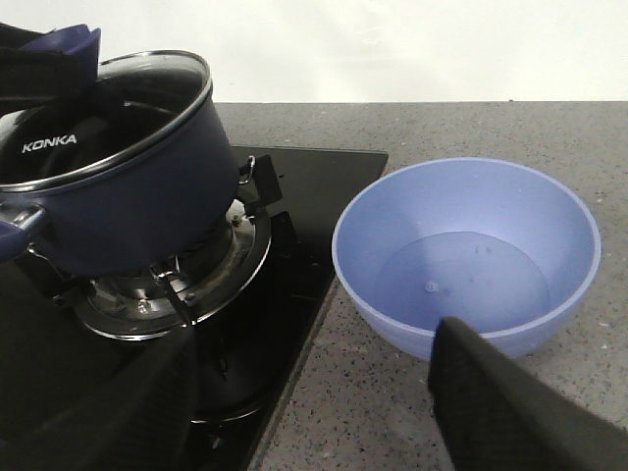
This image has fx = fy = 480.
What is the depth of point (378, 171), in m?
0.457
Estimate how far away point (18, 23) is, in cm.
69.8
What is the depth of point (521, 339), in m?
0.233
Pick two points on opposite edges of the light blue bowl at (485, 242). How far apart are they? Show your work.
True size ≈ 14.1 cm
Opposite edges: (334, 260), (599, 254)
Size in pixels = √((599 − 334)² + (260 − 254)²) = 265 px
